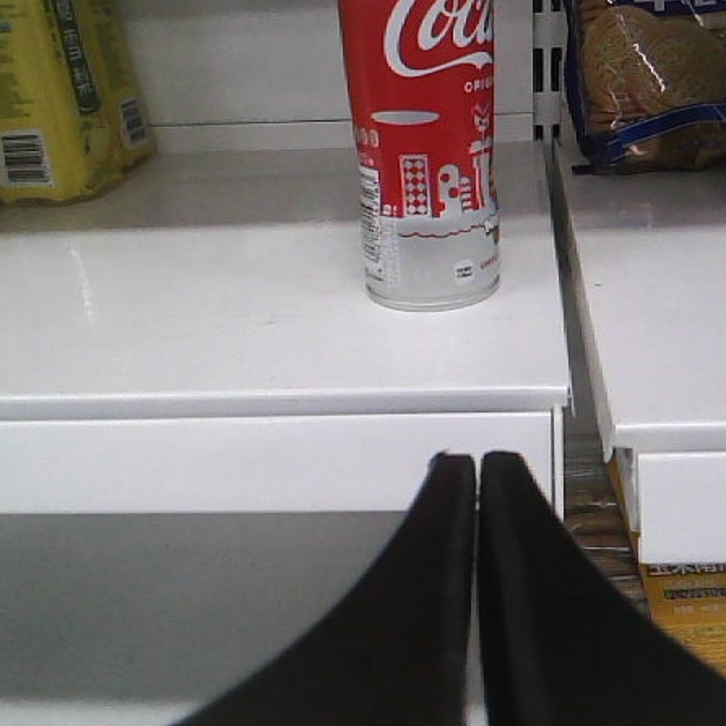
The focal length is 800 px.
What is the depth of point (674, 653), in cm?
6.9
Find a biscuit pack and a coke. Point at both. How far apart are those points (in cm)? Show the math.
Biscuit pack: pixel (665, 39), depth ≈ 41.4 cm
Coke: pixel (416, 4), depth ≈ 24.6 cm
Gap across the image ≈ 12.3 cm
Depth gap = 41.4 - 24.6 = 16.8 cm
Straight-line distance = √(gap across the image² + depth gap²) = √(12.3² + 16.8²) = 20.8 cm
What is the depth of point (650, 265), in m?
0.320
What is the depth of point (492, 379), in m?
0.245
